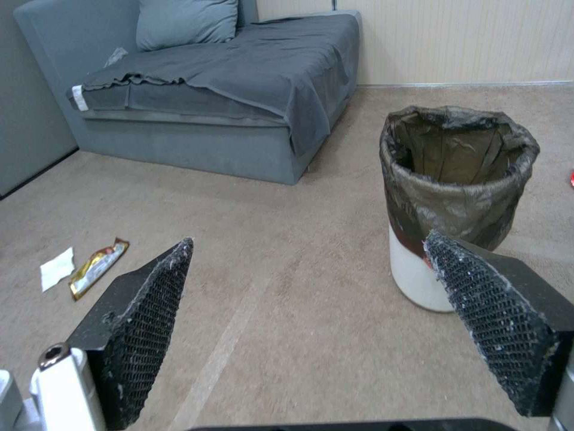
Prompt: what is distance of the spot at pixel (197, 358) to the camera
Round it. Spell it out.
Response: sixty-three centimetres

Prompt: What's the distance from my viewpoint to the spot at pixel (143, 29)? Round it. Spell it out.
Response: one hundred fifty-one centimetres

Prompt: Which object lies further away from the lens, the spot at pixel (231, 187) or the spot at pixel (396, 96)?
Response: the spot at pixel (396, 96)

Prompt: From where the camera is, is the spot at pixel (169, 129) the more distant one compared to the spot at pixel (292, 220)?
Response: yes

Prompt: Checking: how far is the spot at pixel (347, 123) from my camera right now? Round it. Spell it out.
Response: one hundred twenty-six centimetres

